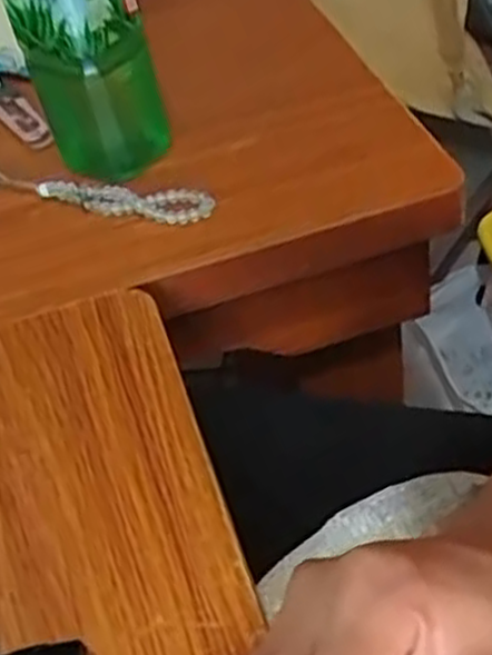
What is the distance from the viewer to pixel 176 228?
52.2cm

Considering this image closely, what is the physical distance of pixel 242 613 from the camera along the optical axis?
0.338 meters

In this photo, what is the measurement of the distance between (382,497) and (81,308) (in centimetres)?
18.7

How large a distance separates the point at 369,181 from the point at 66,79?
0.611 feet

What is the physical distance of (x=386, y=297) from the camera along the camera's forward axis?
1.886 feet

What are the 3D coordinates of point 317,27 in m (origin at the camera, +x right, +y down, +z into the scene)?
(0.056, -0.225, 0.667)

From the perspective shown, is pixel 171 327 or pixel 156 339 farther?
pixel 171 327

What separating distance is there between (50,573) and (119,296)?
166mm

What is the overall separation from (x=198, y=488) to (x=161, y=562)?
3.7 centimetres

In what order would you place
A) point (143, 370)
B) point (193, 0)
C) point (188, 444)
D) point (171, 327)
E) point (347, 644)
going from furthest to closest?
point (193, 0)
point (171, 327)
point (143, 370)
point (188, 444)
point (347, 644)

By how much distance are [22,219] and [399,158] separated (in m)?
0.232

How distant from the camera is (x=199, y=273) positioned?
50.0 centimetres

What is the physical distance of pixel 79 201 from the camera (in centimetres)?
55.0

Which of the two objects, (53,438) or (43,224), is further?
(43,224)

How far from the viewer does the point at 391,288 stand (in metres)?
0.570

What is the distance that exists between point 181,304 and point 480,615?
1.063ft

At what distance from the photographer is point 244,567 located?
352mm

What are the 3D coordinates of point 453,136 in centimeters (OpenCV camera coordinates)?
(32.1, -29.4, 132.8)

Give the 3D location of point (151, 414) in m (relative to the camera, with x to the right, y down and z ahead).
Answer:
(-0.043, 0.041, 0.418)

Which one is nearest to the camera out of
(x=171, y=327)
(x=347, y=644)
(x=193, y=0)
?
(x=347, y=644)

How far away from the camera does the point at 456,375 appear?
3.440ft

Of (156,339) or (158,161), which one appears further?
(158,161)

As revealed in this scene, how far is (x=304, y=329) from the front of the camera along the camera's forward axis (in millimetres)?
576
